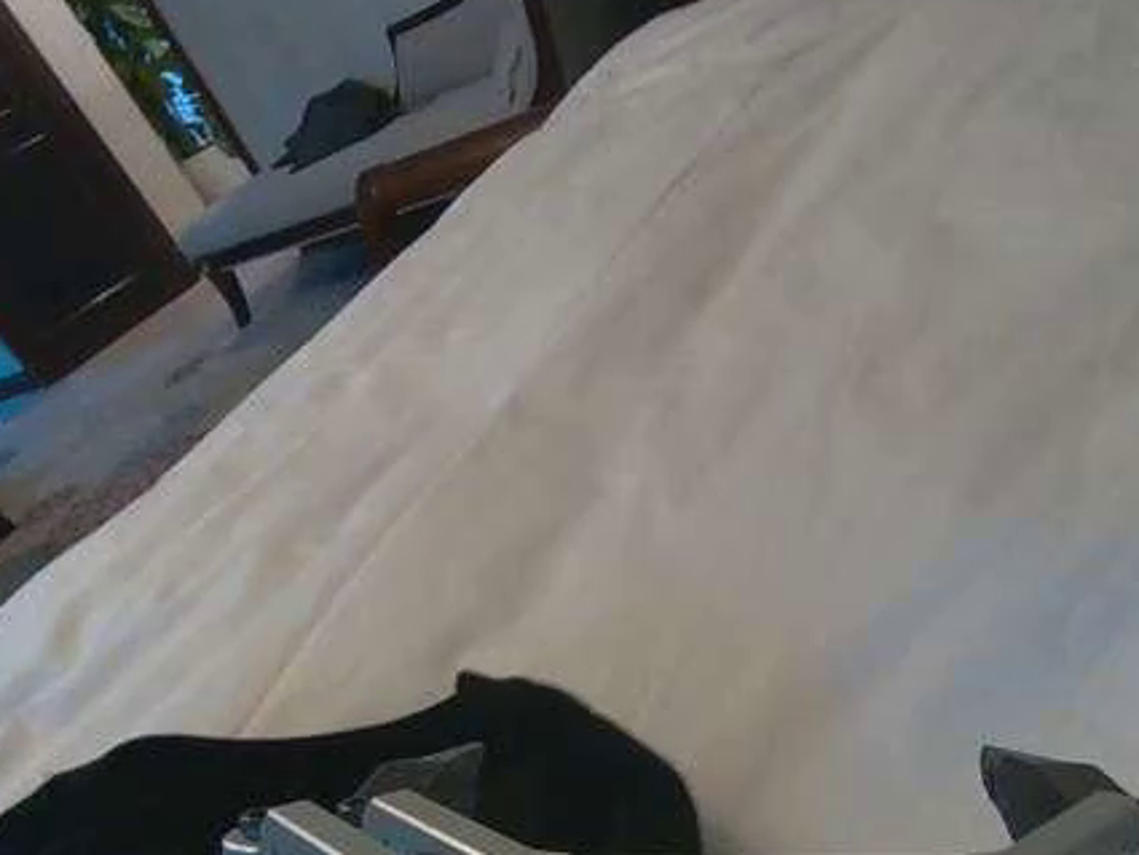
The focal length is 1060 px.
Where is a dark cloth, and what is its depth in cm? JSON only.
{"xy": [355, 108], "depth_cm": 352.9}
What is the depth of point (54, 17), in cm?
425.9
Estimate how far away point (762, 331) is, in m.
0.53
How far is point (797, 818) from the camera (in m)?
0.29
